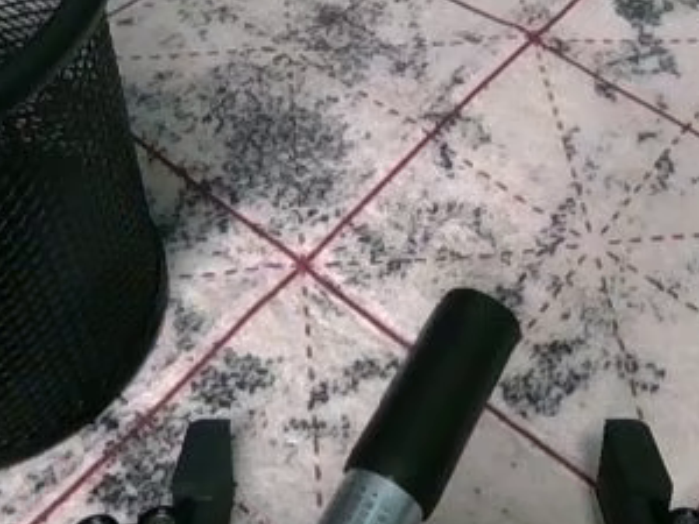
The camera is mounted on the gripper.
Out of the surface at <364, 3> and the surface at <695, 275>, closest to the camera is the surface at <695, 275>.
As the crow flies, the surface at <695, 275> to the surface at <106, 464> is 138 mm.
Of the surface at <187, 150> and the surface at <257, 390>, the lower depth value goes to the surface at <257, 390>.
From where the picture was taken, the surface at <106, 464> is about 189 mm away.
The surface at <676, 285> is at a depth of 215 mm.
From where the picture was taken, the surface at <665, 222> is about 224 mm away.
